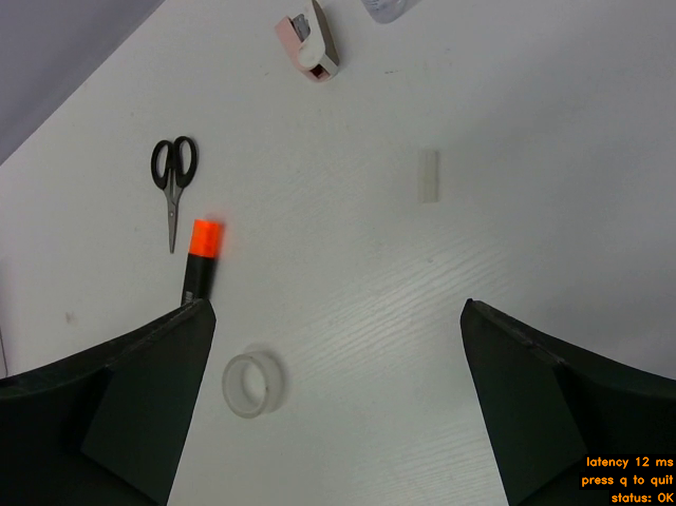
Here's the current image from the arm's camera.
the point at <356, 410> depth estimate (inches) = 12.4
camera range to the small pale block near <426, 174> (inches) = 12.1
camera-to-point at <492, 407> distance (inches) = 4.7
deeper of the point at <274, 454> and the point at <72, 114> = point at <72, 114>
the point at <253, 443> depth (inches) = 13.8
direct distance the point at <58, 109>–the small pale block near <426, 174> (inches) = 18.9
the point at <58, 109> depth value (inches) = 20.4
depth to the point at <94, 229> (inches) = 18.4
